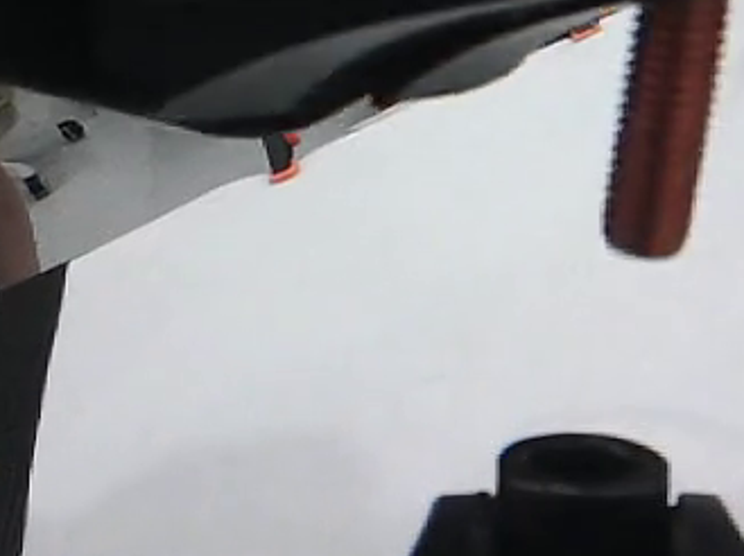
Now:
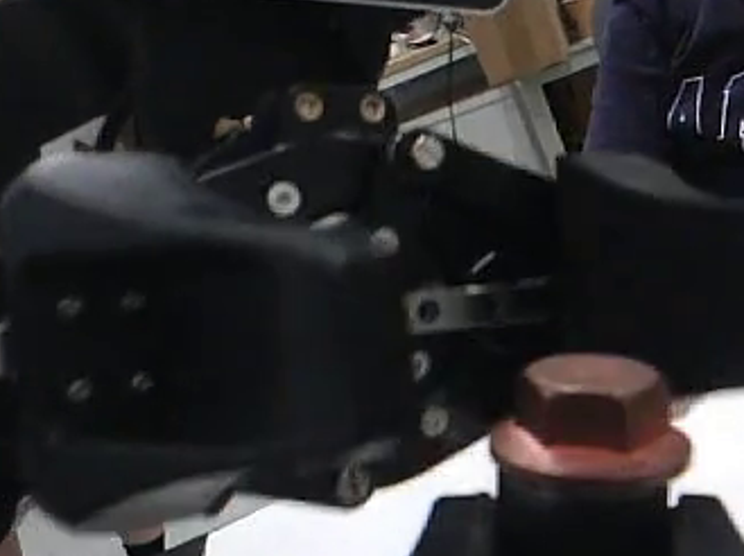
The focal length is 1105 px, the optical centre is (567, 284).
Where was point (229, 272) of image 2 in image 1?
moved
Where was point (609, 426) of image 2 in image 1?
moved
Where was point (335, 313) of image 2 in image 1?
out of view
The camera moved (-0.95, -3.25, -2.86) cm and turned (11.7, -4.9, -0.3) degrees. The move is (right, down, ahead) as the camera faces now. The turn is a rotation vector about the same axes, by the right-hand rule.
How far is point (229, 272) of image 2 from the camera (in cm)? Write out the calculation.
Same point in image 1: it moved, so can't triangulate
Depth by eye: about 13.7 cm
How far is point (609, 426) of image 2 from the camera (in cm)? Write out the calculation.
Same point in image 1: it moved, so can't triangulate
Depth by eye: about 10.6 cm
